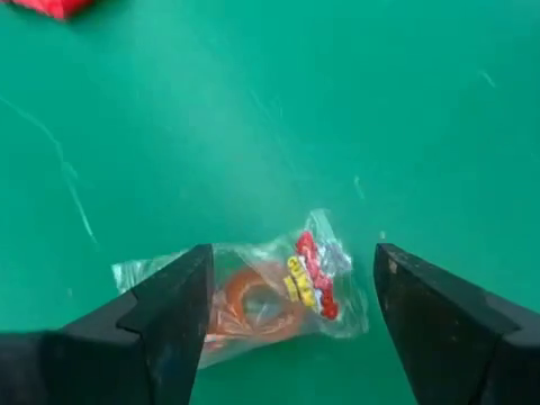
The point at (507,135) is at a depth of 13.8 centimetres.
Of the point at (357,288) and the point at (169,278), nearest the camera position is the point at (169,278).
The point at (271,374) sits 11.5 centimetres from the camera.
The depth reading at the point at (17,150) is 12.7 centimetres.
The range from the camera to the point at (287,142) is 13.3 centimetres.
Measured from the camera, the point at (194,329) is 8.2 centimetres away.
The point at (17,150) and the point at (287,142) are 9.7 centimetres apart.
